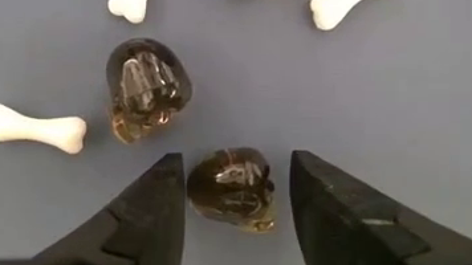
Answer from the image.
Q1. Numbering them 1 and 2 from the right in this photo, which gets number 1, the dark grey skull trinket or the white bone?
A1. The dark grey skull trinket

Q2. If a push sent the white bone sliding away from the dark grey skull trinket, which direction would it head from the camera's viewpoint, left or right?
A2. Left

